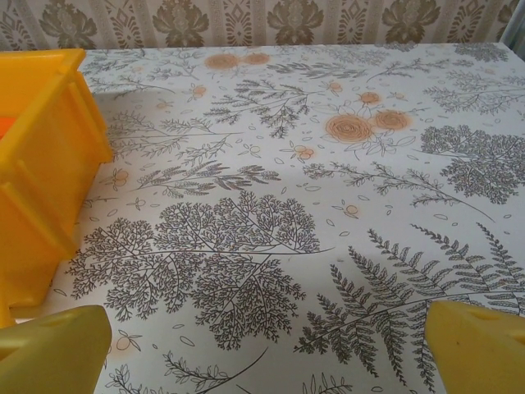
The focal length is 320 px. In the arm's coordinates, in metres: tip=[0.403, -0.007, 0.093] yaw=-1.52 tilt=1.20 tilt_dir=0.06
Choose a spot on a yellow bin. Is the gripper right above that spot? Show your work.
Yellow bin: at (41, 148)
Going straight down, the gripper lands at: (273, 388)
Offset right in the picture ~ -0.126 m
Offset up in the picture ~ 0.104 m
Picture right, in the arm's axes = (cos(yaw), sin(yaw)) = (cos(-1.52), sin(-1.52)) = (0.051, -0.999)
Picture up, in the arm's axes = (-sin(yaw), cos(yaw)) = (0.999, 0.051)
Move = offset right * picture right + offset up * picture up = -0.126 * (0.051, -0.999) + 0.104 * (0.999, 0.051) = (0.097, 0.131) m
Goal = tip + move = (0.403, -0.007) + (0.097, 0.131) = (0.500, 0.124) m
Distance to move = sqrt(0.097**2 + 0.131**2) = 0.163 m
Lined up (within 0.02 m)? 0.163 >= 0.02, so no
